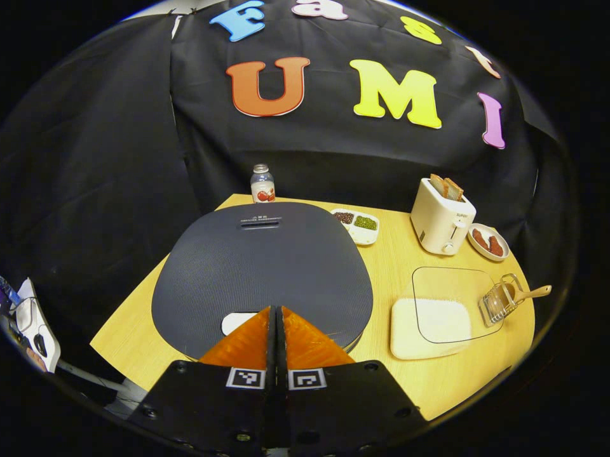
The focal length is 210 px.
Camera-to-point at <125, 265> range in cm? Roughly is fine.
The point at <125, 265> appears at a camera distance of 59 centimeters.
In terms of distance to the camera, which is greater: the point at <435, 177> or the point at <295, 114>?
Of the point at <435, 177> and the point at <295, 114>, the one sitting further away is the point at <295, 114>.
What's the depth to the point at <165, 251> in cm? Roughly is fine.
The point at <165, 251> appears at a camera distance of 76 centimeters.
